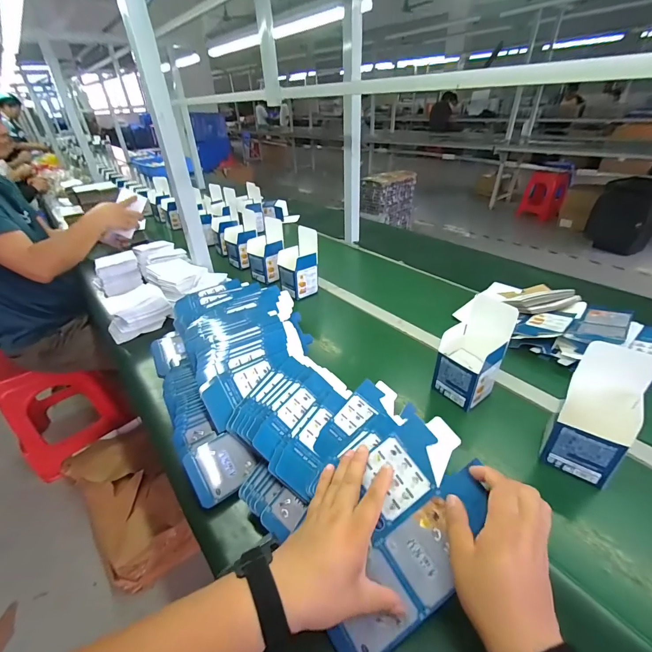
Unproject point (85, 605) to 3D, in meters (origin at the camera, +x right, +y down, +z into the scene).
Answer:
(-0.818, 0.951, 1.126)

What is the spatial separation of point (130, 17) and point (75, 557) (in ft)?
5.194

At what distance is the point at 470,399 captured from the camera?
23.08 inches

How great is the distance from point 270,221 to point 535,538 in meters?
0.999

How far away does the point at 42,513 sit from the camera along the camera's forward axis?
1.222 metres

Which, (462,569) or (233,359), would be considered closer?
(462,569)

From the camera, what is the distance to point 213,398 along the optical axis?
521 millimetres

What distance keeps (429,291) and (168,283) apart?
0.962 m

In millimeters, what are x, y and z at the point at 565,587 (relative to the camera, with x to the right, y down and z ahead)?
(263, 287, 364)

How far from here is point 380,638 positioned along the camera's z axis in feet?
1.099

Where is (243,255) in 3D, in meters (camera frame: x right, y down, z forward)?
(-0.284, -0.241, 1.135)

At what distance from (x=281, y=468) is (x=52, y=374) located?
3.914 ft

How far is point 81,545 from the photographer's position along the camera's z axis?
3.910ft

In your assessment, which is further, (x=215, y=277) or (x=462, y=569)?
(x=215, y=277)

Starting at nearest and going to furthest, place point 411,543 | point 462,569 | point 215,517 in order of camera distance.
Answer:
point 462,569, point 411,543, point 215,517

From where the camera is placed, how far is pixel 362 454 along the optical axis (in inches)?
16.06

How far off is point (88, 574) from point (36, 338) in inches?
33.45

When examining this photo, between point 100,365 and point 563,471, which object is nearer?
point 563,471

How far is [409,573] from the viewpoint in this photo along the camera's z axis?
1.159ft

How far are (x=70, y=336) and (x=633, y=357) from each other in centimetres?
147.7

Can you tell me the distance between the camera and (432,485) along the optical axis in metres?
0.380

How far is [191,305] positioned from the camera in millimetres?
739

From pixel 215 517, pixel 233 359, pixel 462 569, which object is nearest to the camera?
pixel 462 569
